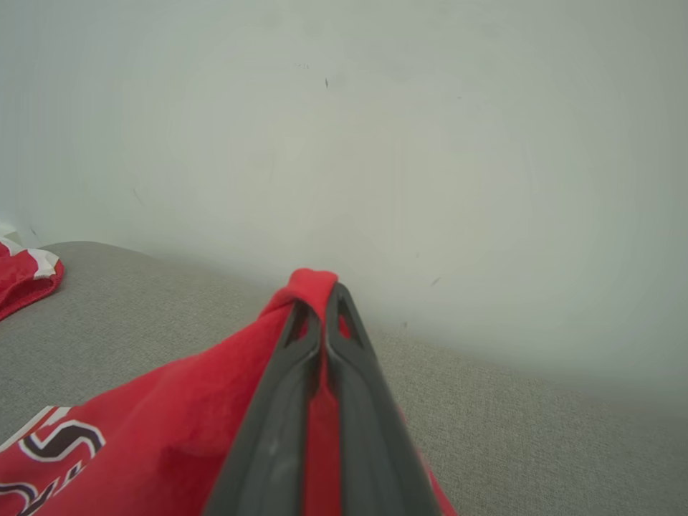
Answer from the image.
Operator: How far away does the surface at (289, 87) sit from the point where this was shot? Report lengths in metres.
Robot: 0.455 metres
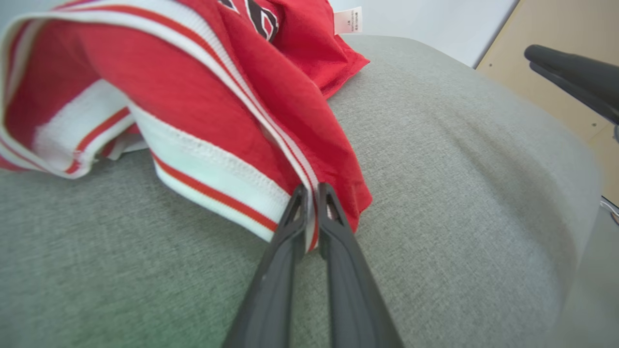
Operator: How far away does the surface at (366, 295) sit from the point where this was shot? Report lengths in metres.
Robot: 0.057 metres
